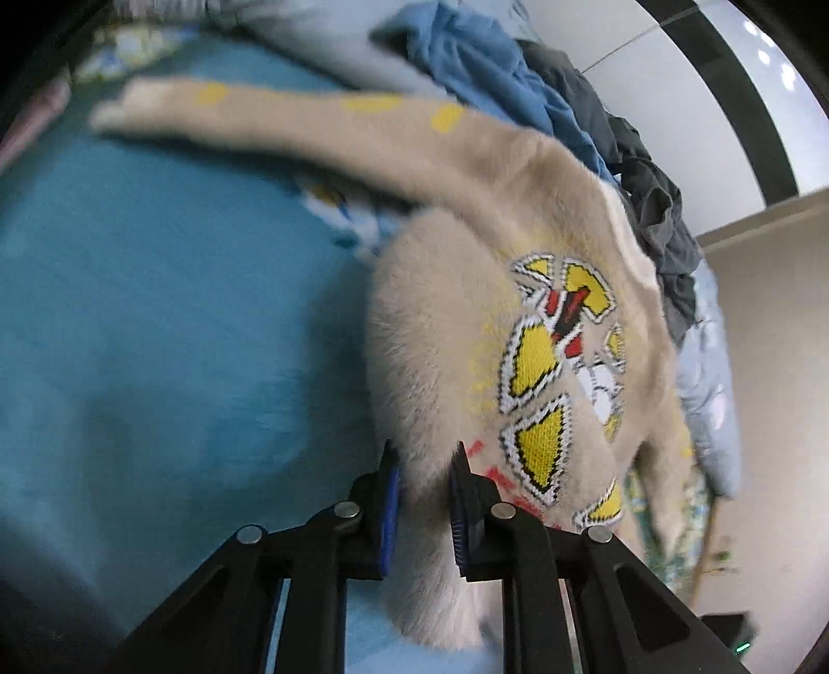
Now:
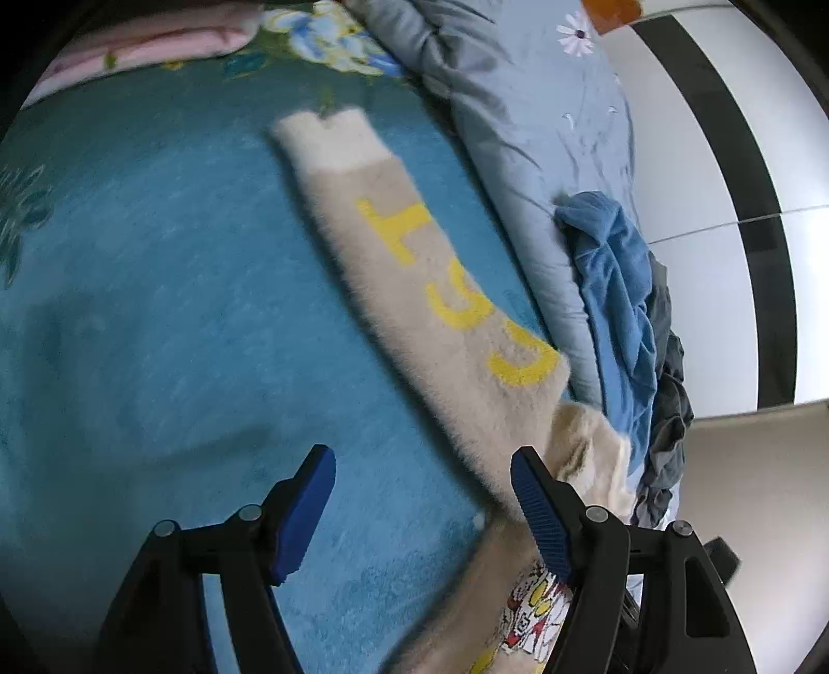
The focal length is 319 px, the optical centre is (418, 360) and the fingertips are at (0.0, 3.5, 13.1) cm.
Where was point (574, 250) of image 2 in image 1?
[407, 51]
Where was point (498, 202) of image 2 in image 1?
[307, 55]
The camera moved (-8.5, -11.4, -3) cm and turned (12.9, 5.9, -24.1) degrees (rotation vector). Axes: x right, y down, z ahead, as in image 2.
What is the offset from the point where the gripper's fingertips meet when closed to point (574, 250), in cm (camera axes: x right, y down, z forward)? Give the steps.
Match in image 1: (407, 51)
Lens distortion: too large to triangulate
Depth by eye: about 28.7 cm
Right of the camera: about 16.1 cm
Down from the camera: about -11.4 cm
Offset = (right, down, depth) - fingertips = (16.1, -11.4, 28.7) - (0.0, 3.5, 13.1) = (16.1, -14.9, 15.6) cm
Would the fingertips close on that exact spot? no
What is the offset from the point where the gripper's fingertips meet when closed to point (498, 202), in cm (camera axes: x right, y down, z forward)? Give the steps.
Match in image 1: (307, 55)
Lens distortion: large, but it has little effect on this depth
Corrected for the turn = (307, 55) rotated by (-12.9, -5.9, 24.1) degrees = (395, 144)
Shift in x = 395 - 498 = -103 px
Pixels from centre = 395 - 418 = -23 px
Depth = (focal length * move right - pixels from centre * move ahead) / shift = (319 * (-8.5) - (-23) * (-3)) / (-103) = (-2711.5 - 69) / (-103) = -2780.5 / (-103) = 27.0 cm
Right of the camera: about 7.5 cm
Down from the camera: about -14.9 cm
Offset = (right, down, depth) - fingertips = (7.5, -14.9, 27.0) - (0.0, 3.5, 13.1) = (7.5, -18.4, 13.9) cm
Would the fingertips close on that exact spot? no
